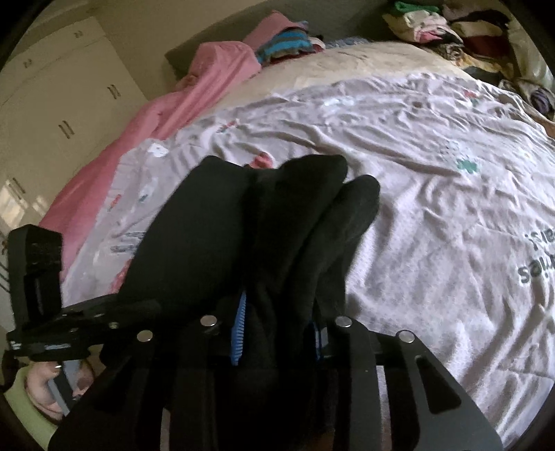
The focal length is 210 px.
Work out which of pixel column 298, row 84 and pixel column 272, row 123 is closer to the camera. Pixel column 272, row 123.
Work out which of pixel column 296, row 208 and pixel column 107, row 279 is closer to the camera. Pixel column 296, row 208.
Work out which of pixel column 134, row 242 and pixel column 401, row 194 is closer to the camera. Pixel column 401, row 194.
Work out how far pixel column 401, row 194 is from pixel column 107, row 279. 45.6 cm.
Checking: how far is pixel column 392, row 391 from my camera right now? 4.9 cm.
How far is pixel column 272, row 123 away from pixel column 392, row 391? 43.2 cm.
